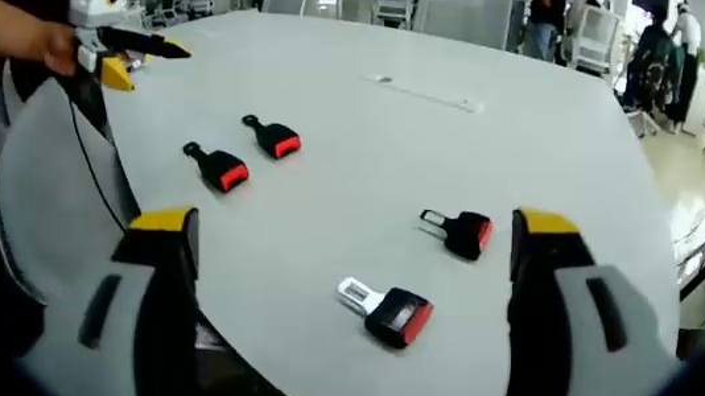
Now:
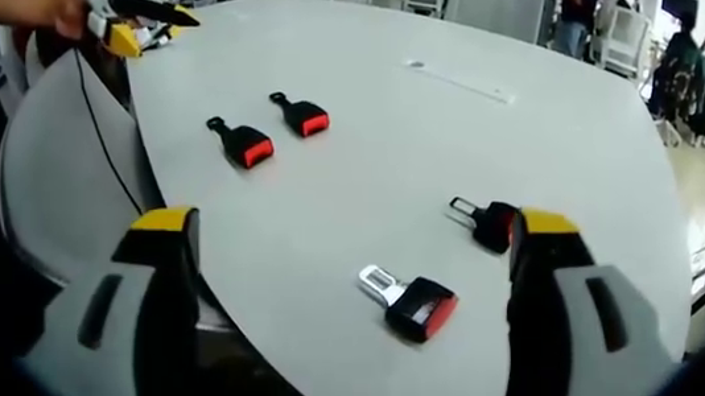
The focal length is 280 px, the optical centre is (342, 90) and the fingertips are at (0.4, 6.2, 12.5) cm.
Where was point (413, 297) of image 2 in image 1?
[390, 307]
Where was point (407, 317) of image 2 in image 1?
[385, 326]
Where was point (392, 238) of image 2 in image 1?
[366, 251]
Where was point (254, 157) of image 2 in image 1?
[230, 181]
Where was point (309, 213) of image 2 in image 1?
[285, 232]
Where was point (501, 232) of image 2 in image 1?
[472, 241]
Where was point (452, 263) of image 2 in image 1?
[425, 273]
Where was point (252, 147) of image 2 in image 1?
[228, 171]
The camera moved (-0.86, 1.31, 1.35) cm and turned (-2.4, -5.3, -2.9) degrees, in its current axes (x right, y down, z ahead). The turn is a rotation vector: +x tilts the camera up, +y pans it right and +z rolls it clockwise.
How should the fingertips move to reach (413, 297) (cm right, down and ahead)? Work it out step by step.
In image 1: (390, 307)
Lens distortion: too large to triangulate
Depth by eye ~ 16.7 cm
Right of the camera ~ 5.5 cm
Down from the camera ~ 16.0 cm
From the fingertips = (right, down, depth) - fingertips = (5.5, 16.0, 16.7) - (0.4, 6.2, 12.5) = (5.1, 9.8, 4.2) cm
Between the fingers? no
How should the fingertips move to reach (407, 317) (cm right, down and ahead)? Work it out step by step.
In image 1: (385, 326)
Lens distortion: too large to triangulate
Depth by eye ~ 15.2 cm
Right of the camera ~ 4.8 cm
Down from the camera ~ 16.8 cm
From the fingertips = (right, down, depth) - fingertips = (4.8, 16.8, 15.2) - (0.4, 6.2, 12.5) = (4.4, 10.6, 2.7) cm
Between the fingers? no
